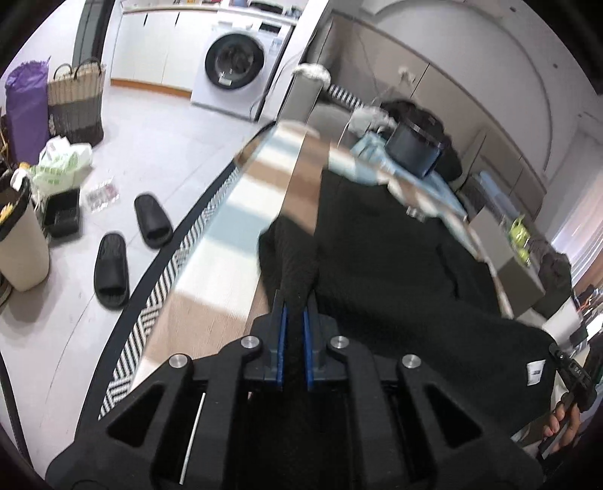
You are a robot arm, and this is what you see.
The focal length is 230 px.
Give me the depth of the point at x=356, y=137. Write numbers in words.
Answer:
One hundred seventy-one centimetres
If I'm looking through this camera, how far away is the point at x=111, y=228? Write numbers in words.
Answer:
Seventy-three centimetres
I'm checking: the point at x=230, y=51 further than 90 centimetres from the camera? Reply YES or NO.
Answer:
YES
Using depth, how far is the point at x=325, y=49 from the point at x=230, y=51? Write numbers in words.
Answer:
Eighty-six centimetres
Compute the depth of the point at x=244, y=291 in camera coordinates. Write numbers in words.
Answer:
Twenty-two centimetres
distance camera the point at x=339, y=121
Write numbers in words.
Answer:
One hundred seventy-one centimetres
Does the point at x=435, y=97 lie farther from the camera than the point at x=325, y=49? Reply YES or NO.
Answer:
YES
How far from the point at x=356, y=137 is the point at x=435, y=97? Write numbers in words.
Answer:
One hundred forty-five centimetres
